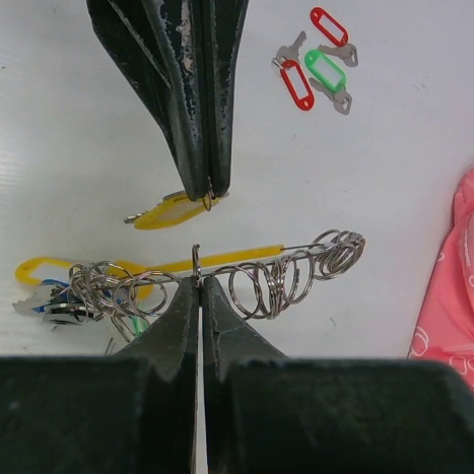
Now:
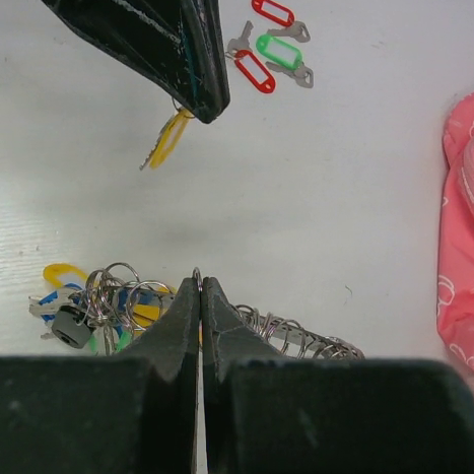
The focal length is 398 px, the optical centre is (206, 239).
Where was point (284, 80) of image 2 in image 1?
[323, 101]
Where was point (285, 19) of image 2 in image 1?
[339, 39]
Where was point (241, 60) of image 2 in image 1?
[287, 70]
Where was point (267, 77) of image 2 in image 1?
[307, 94]
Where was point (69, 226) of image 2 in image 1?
[82, 201]
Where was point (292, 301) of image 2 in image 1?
[278, 322]
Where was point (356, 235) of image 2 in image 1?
[352, 271]
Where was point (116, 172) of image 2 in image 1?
[140, 155]
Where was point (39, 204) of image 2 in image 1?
[57, 171]
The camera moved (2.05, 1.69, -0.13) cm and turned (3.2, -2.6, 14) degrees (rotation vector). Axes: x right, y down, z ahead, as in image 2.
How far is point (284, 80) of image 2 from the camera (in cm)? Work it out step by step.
Same point in image 1: (323, 101)
Lens distortion: small
Without the rotation = (323, 101) rotated by (-3.2, 2.6, -14) degrees = (306, 98)
Shift in x = 306 - 284 = 22 px
Pixels from centre = 306 - 206 = 100 px
Depth = (focal length * move right - pixels from centre * move ahead) / shift = (398 * 2.05 - 100 * (-0.13)) / 22 = (815.9 - (-13)) / 22 = 828.9 / 22 = 37.7 cm
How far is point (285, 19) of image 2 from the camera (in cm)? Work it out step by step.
Same point in image 1: (339, 39)
Lens distortion: small
Without the rotation = (339, 39) rotated by (-3.2, 2.6, -14) degrees = (306, 36)
Shift in x = 306 - 285 = 21 px
Pixels from centre = 306 - 206 = 100 px
Depth = (focal length * move right - pixels from centre * move ahead) / shift = (398 * 2.05 - 100 * (-0.13)) / 21 = (815.9 - (-13)) / 21 = 828.9 / 21 = 39.5 cm
